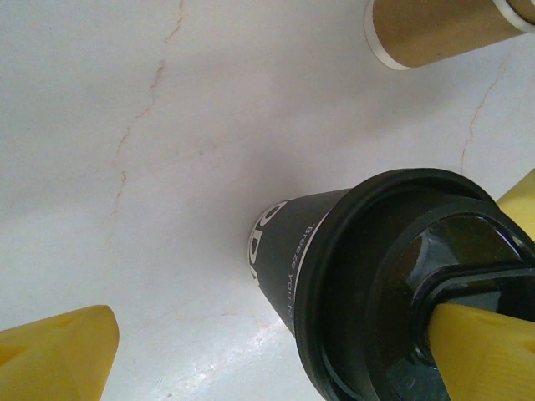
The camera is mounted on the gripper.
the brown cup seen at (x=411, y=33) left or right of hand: right
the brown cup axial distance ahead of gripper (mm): 160
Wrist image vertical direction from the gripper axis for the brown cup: up
